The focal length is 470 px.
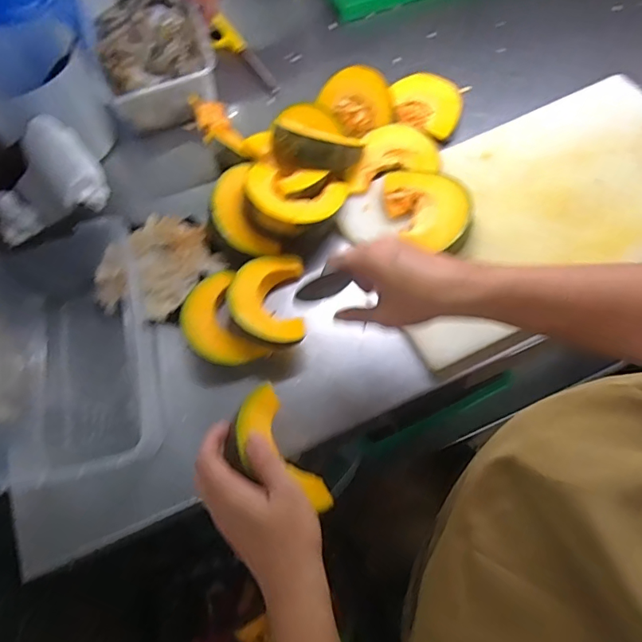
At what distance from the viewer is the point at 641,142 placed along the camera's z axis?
59.8 centimetres

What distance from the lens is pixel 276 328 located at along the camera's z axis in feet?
1.599

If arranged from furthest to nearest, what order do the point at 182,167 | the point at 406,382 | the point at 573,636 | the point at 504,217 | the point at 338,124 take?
the point at 182,167 > the point at 338,124 > the point at 504,217 > the point at 406,382 > the point at 573,636

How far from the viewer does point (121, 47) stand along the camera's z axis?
67.6 centimetres

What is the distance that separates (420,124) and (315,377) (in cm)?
37.8

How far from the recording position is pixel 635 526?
18.0cm

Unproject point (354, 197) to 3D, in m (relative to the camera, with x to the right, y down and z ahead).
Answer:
(0.042, -0.153, 0.586)

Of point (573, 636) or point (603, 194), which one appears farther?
point (603, 194)

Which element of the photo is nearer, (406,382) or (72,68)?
(406,382)

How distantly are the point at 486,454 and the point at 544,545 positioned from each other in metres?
0.065

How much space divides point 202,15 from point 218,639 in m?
0.931

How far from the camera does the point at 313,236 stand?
575mm

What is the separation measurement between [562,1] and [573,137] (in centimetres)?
34.8

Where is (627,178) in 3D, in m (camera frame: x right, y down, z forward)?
(0.371, -0.172, 0.571)

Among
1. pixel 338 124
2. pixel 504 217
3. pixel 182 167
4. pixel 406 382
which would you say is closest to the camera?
pixel 406 382

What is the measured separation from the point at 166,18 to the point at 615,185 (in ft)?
2.179

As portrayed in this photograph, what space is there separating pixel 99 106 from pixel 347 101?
1.069 ft

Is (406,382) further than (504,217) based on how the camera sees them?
No

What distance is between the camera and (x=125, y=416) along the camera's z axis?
485 mm

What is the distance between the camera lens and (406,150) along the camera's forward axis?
1.922ft

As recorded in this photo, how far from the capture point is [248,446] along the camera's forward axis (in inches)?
14.69

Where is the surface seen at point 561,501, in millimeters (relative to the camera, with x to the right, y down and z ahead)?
(108, 81, 212)

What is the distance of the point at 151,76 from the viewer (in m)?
0.669
